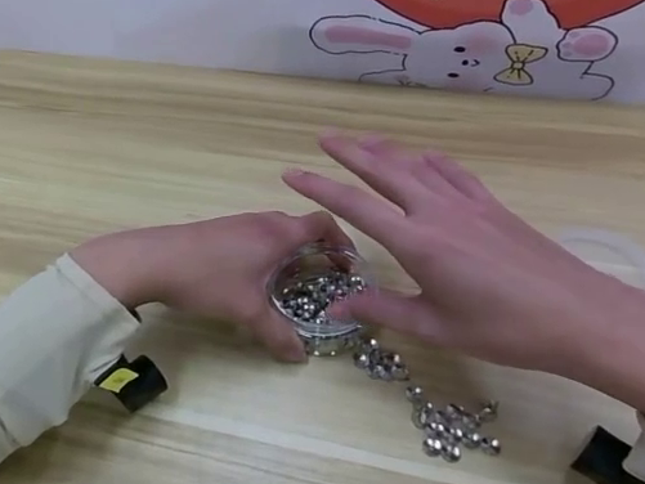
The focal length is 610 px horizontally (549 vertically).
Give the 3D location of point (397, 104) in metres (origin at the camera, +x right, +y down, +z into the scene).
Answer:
(0.066, -0.134, 0.529)

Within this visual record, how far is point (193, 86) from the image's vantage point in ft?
1.766

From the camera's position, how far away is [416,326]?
0.301 meters

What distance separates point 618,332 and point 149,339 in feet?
0.865

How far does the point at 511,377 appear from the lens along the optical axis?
0.382m

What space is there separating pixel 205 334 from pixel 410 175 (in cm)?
18.3

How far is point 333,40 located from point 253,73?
9.2 cm

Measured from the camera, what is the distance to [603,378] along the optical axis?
26.4 centimetres

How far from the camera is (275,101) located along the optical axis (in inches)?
20.64

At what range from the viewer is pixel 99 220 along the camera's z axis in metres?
0.457

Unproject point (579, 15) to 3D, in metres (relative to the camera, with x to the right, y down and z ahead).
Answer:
(0.187, -0.185, 0.450)

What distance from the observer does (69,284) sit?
0.294 m

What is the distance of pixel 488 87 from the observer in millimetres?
532

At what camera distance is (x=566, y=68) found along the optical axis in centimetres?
49.6

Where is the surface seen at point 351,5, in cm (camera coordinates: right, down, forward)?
(2.4, -21.4, 47.9)

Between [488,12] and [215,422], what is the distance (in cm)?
37.2

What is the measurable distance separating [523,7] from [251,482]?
397 mm
